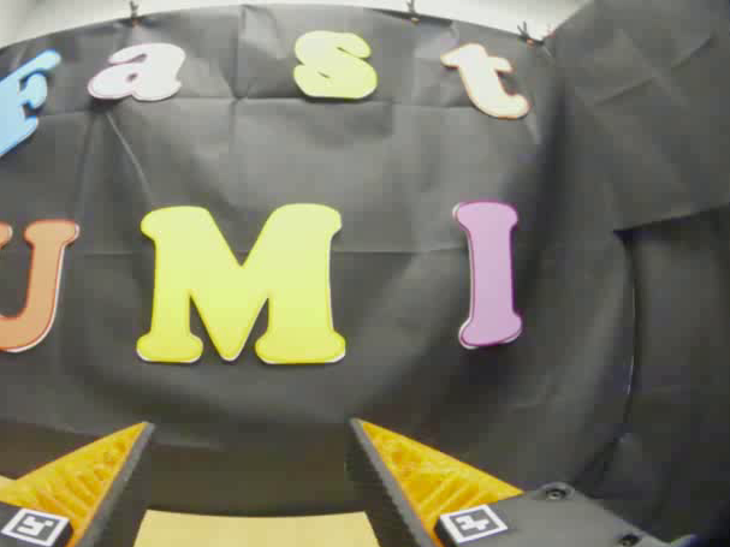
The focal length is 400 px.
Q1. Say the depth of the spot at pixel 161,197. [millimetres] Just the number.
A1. 605

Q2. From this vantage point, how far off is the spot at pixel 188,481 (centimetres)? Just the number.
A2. 49.8

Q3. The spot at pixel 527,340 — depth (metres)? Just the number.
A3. 0.712

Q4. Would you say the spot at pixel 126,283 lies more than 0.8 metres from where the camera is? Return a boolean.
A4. False

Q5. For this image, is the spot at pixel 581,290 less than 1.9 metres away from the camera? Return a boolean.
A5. True

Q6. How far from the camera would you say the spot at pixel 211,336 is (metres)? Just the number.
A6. 0.565

